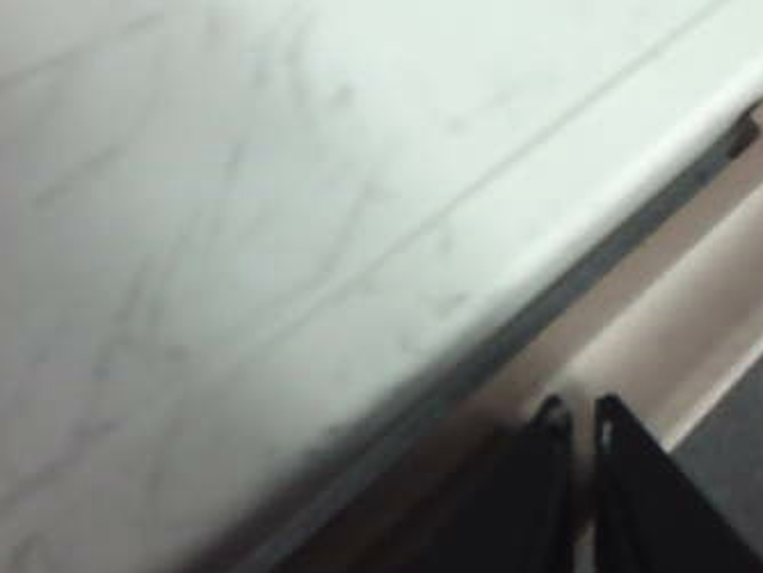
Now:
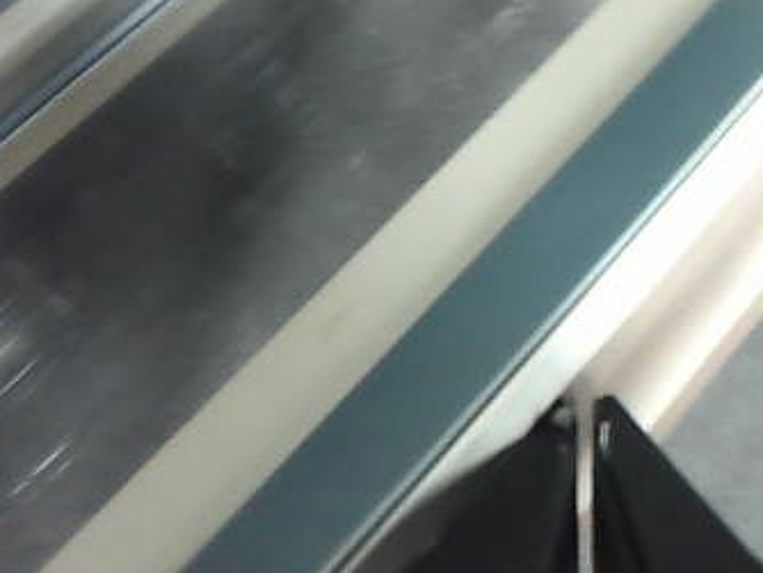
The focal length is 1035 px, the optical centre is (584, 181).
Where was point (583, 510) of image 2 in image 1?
moved
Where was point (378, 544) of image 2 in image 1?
moved
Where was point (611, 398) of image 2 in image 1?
on the gripper
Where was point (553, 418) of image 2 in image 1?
on the gripper
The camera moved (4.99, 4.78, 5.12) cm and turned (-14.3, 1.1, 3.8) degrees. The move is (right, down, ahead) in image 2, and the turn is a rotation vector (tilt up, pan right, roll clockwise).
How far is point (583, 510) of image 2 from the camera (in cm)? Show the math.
In image 1: it moved, so can't triangulate
Depth ≈ 10.7 cm
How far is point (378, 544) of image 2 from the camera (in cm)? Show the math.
In image 1: it moved, so can't triangulate
Depth ≈ 10.1 cm
